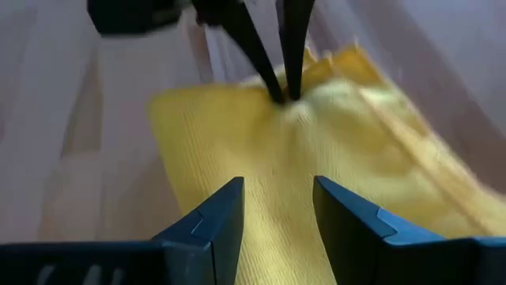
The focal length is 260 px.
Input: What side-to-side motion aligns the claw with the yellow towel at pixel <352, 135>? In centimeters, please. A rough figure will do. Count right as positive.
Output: 5
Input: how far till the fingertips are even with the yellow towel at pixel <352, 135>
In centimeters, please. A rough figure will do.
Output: 7
